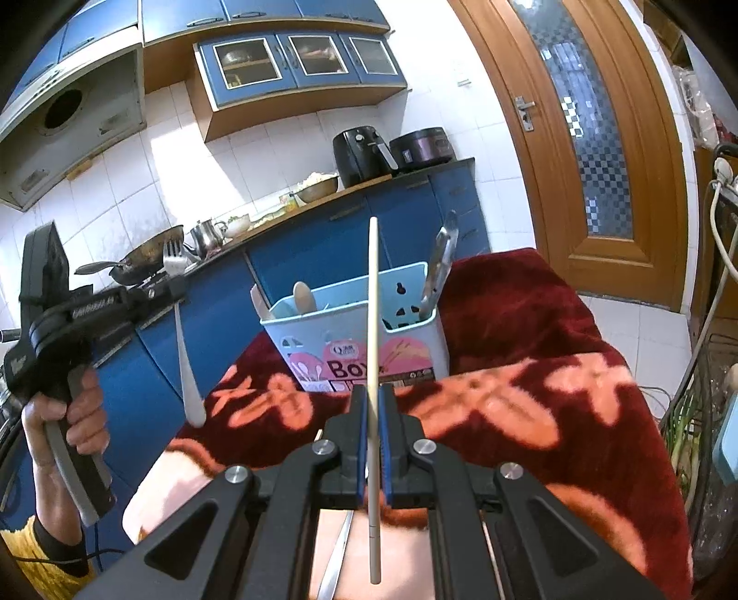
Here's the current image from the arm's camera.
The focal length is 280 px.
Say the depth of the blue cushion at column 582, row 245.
I can't see the blue cushion here.
Which has more distance from the camera: point column 515, row 302 or point column 550, row 146?
Point column 550, row 146.
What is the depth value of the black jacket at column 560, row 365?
The camera can't see the black jacket from here.
How far off is point column 300, row 168 from whoever took this picture?
125 centimeters.
Could you estimate how far the red blanket at column 530, row 393 is from the camera?
21 centimeters.
Give a pixel on a chopstick, and its distance along the optical axis in cm.
column 375, row 323, 13 centimeters
